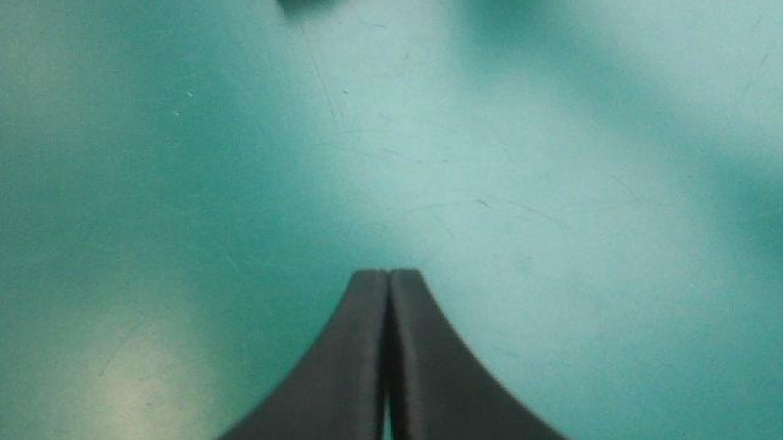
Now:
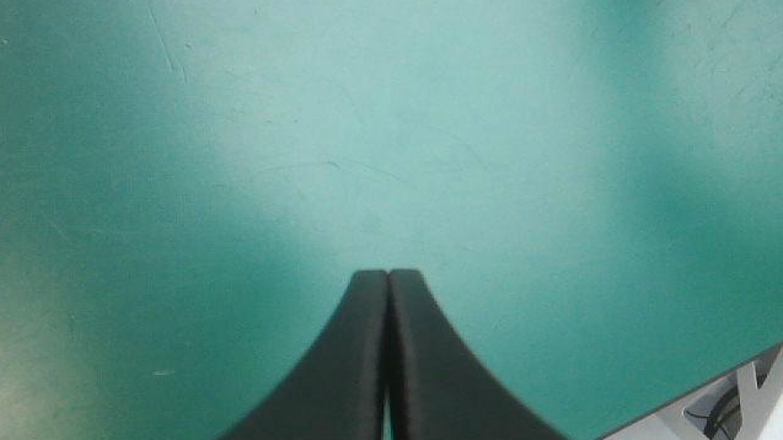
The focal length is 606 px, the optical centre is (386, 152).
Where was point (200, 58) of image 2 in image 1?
[356, 103]
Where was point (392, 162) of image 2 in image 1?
[542, 202]
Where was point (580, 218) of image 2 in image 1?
[752, 263]
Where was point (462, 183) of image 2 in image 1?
[617, 224]
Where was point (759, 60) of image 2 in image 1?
out of view
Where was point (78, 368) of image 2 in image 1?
[249, 391]
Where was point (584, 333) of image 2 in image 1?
[760, 390]
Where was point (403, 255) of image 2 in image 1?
[556, 296]
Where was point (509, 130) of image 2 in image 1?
[667, 169]
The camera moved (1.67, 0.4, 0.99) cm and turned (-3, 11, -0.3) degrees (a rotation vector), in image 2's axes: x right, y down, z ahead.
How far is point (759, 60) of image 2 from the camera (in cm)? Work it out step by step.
In image 1: out of view, so can't triangulate
Estimated depth ≈ 38.0 cm
